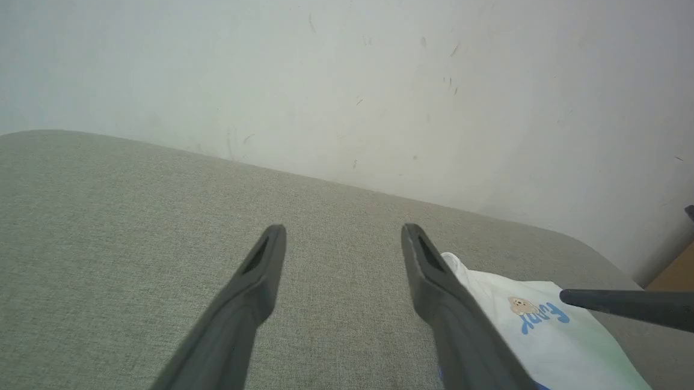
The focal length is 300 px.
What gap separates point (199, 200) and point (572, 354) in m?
0.383

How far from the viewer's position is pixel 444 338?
0.222ft

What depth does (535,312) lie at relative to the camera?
0.844ft

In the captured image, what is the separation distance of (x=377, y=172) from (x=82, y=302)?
0.527m

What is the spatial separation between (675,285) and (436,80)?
940 mm

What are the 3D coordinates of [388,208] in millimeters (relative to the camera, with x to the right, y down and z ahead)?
(62, 20, 457)

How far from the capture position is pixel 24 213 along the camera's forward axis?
265 millimetres

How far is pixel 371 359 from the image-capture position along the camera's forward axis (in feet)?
0.760

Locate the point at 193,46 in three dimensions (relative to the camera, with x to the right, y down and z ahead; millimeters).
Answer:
(-262, -254, 506)

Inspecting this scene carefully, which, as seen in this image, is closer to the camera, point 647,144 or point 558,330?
point 558,330

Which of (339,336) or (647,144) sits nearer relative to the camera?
(339,336)

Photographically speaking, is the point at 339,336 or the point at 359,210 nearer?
the point at 339,336

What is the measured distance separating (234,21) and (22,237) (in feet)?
1.367

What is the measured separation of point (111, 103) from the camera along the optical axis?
54.2 cm

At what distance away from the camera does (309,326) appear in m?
0.240

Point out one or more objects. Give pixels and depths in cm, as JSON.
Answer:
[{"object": "garment", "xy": [566, 347], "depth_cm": 23.1}]

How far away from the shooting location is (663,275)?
0.832 metres

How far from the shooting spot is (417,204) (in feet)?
1.666
